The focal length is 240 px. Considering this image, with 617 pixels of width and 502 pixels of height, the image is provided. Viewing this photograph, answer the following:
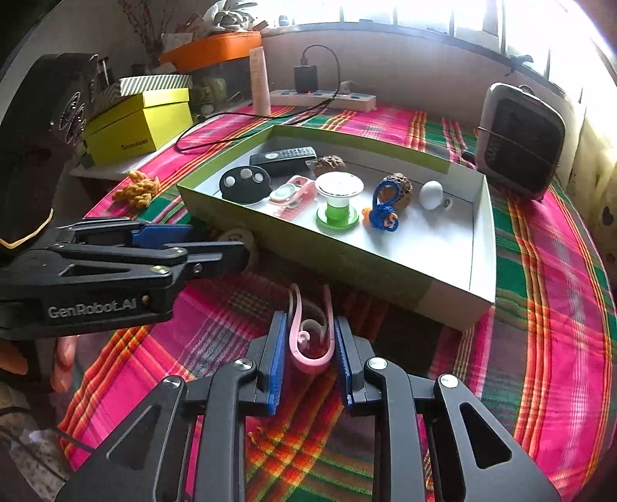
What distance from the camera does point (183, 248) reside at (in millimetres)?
100

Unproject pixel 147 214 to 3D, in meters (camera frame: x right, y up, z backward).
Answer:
(-0.176, 0.049, -0.218)

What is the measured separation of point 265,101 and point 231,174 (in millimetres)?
284

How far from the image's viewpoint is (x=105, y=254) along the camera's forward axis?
70mm

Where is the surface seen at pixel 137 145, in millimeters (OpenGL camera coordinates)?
(-345, 231, -350)

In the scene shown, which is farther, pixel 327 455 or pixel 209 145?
pixel 209 145

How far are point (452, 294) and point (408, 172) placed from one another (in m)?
0.15

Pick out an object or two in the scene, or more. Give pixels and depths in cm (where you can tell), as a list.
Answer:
- pink clip (309,340): 10.8 cm
- plaid cloth (540,328)

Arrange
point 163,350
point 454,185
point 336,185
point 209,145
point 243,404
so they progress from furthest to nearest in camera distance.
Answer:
1. point 209,145
2. point 454,185
3. point 336,185
4. point 163,350
5. point 243,404

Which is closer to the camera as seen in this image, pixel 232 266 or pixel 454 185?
pixel 232 266

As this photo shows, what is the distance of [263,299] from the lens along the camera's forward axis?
0.14 m

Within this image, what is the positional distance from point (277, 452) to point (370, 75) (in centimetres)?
67.8

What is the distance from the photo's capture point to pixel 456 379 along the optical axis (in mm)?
62

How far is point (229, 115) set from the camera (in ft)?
1.43

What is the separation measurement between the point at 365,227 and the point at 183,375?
161 mm

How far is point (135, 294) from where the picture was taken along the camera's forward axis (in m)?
0.06

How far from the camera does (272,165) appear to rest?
21.5 cm

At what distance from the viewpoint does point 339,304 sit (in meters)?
0.14
